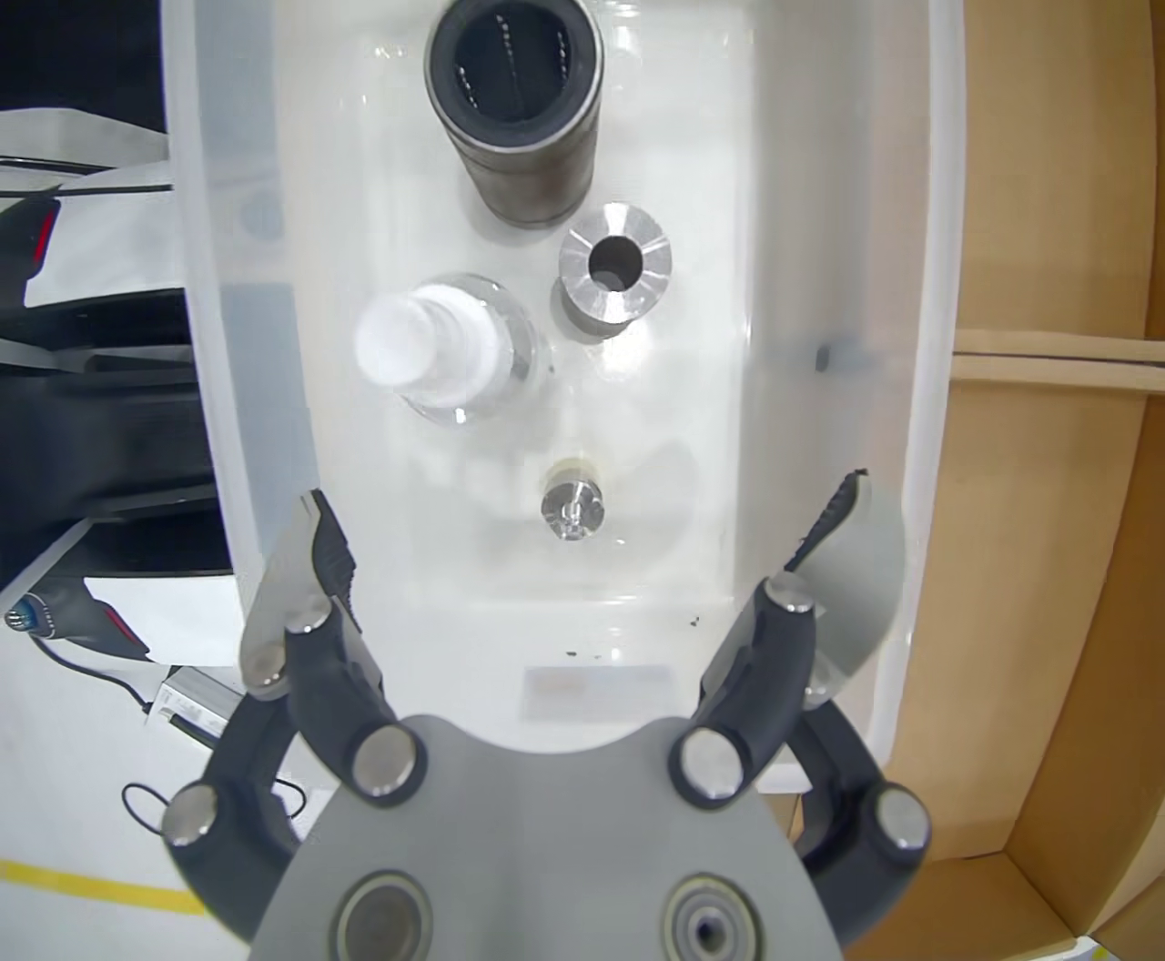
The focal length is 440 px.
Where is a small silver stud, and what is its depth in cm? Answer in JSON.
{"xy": [571, 509], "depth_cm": 17.6}
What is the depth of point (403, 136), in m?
0.185
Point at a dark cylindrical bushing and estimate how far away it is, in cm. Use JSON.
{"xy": [513, 108], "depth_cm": 15.2}
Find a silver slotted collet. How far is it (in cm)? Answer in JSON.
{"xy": [612, 272], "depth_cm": 15.8}
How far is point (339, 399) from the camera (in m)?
0.208
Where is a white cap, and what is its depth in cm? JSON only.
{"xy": [437, 352], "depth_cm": 7.2}
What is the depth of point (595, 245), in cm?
14.6
